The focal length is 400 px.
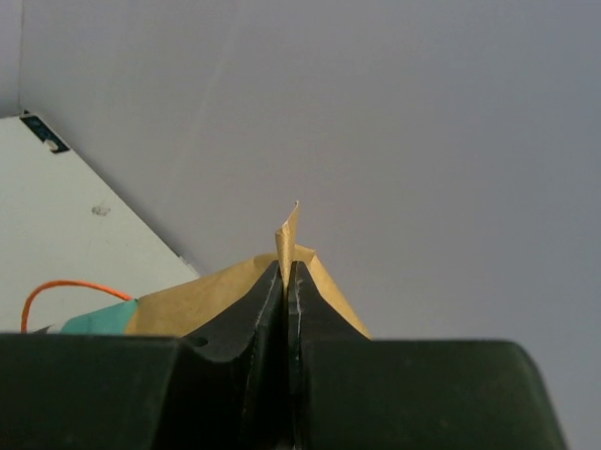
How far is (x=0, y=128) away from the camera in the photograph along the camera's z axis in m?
0.73

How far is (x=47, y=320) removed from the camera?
55.7 centimetres

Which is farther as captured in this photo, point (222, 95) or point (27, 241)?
point (27, 241)

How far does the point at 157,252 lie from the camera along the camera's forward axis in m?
0.72

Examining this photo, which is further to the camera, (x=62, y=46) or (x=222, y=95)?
(x=62, y=46)

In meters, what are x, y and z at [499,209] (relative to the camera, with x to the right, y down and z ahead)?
(0.229, -0.018, 0.451)

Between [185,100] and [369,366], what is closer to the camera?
[369,366]

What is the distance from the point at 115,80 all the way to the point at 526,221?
2.145 ft

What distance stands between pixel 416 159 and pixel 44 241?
58.0cm

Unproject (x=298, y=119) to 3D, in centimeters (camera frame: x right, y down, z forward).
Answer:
(-0.3, -14.1, 53.0)

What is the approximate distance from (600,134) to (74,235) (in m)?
0.74

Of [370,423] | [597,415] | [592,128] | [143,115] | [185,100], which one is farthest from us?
[143,115]

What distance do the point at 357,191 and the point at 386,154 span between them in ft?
0.21

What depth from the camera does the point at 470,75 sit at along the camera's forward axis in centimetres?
41.9

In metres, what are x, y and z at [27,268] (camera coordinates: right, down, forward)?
(-0.408, 0.066, 0.588)

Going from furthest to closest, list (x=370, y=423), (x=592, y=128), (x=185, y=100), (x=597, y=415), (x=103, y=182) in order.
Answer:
(x=103, y=182), (x=185, y=100), (x=597, y=415), (x=592, y=128), (x=370, y=423)

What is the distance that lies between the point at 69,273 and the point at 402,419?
694 mm

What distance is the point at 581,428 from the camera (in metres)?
0.49

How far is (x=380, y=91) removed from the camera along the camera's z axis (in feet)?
1.54

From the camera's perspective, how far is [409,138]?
1.545 ft

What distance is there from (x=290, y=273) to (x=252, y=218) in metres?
0.51

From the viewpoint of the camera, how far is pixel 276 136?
55.6 centimetres

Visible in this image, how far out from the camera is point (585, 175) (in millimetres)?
401
